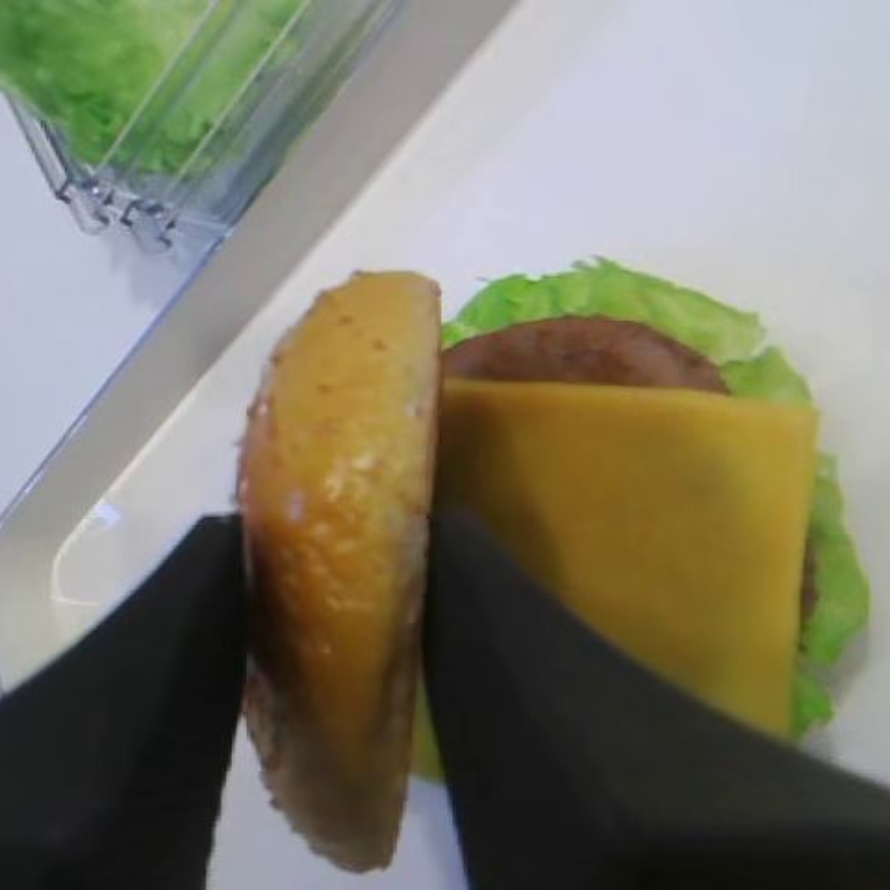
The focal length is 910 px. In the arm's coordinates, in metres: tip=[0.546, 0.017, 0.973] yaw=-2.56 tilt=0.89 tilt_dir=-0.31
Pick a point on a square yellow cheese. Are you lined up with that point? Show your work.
Square yellow cheese: pixel (638, 529)
Going straight down, the gripper lands at: (332, 612)
Offset right in the picture ≈ 0.021 m
Offset up in the picture ≈ 0.015 m
Picture right, in the arm's axes = (cos(yaw), sin(yaw)) = (cos(-2.56), sin(-2.56)) = (-0.836, -0.549)
Picture up, in the arm's axes = (-sin(yaw), cos(yaw)) = (0.549, -0.836)
Move = offset right · picture right + offset up · picture up = 0.021 · (-0.836, -0.549) + 0.015 · (0.549, -0.836) = (-0.009, -0.024) m
Goal = tip + move = (0.546, 0.017) + (-0.009, -0.024) = (0.537, -0.007) m
Length of the move = √((-0.009)² + (-0.024)²) = 0.026 m
Lined up (within 0.02 m)? 0.026 ≥ 0.02, so no
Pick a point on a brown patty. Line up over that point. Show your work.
Brown patty: pixel (573, 351)
Going straight down, the gripper lands at: (332, 612)
Offset right in the picture ≈ 0.014 m
Offset up in the picture ≈ 0.050 m
Picture right, in the arm's axes = (cos(yaw), sin(yaw)) = (cos(-2.56), sin(-2.56)) = (-0.836, -0.549)
Picture up, in the arm's axes = (-sin(yaw), cos(yaw)) = (0.549, -0.836)
Move = offset right · picture right + offset up · picture up = 0.014 · (-0.836, -0.549) + 0.050 · (0.549, -0.836) = (0.016, -0.049) m
Goal = tip + move = (0.546, 0.017) + (0.016, -0.049) = (0.562, -0.032) m
Length of the move = √(0.016² + (-0.049)²) = 0.052 m
Lined up to begin with (within 0.02 m)? 0.052 ≥ 0.02, so no
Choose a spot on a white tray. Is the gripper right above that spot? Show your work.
White tray: pixel (47, 577)
Going straight down, the gripper lands at: (332, 612)
Offset right in the picture ≈ -0.225 m
Offset up in the picture ≈ 0.026 m
Picture right, in the arm's axes = (cos(yaw), sin(yaw)) = (cos(-2.56), sin(-2.56)) = (-0.836, -0.549)
Picture up, in the arm's axes = (-sin(yaw), cos(yaw)) = (0.549, -0.836)
Move = offset right · picture right + offset up · picture up = -0.225 · (-0.836, -0.549) + 0.026 · (0.549, -0.836) = (0.202, 0.102) m
Goal = tip + move = (0.546, 0.017) + (0.202, 0.102) = (0.748, 0.119) m
Length of the move = √(0.202² + 0.102²) = 0.226 m
Lined up (within 0.02 m)? 0.226 ≥ 0.02, so no
